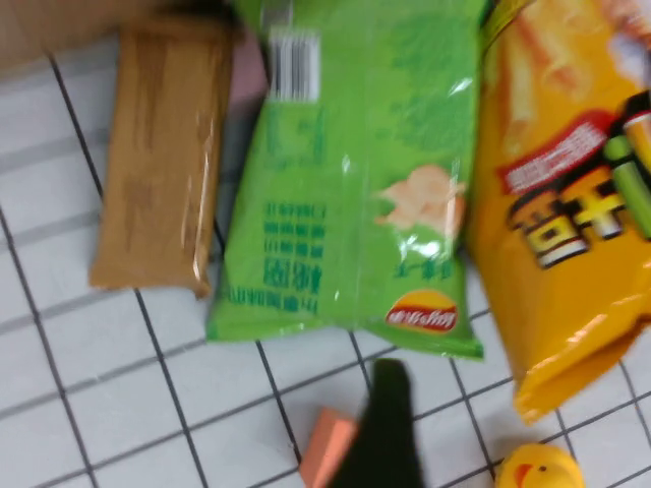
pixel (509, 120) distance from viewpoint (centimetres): 26.6
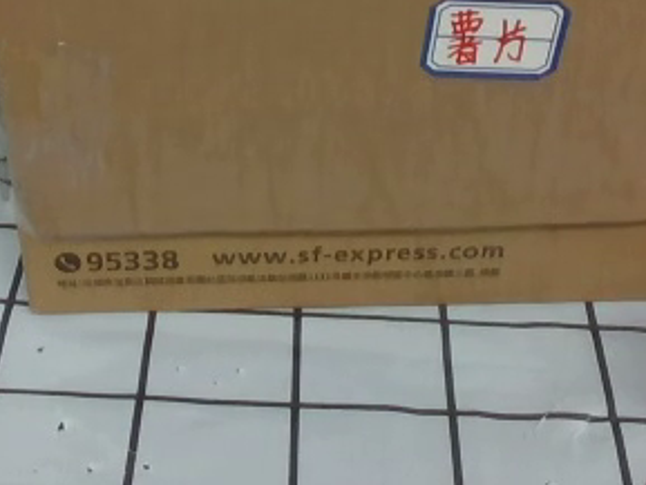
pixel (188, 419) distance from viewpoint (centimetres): 40.7
